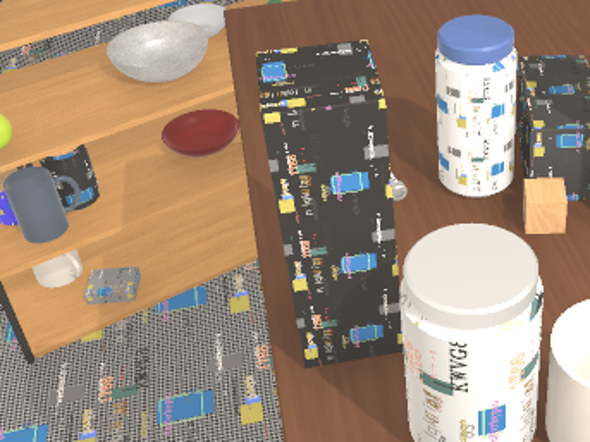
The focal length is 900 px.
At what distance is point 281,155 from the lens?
1.716 ft

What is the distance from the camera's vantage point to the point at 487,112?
696 mm

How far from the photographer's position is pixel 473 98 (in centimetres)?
68.9

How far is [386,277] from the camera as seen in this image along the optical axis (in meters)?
0.588

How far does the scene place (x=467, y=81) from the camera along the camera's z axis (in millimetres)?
681

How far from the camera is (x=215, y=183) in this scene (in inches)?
71.70
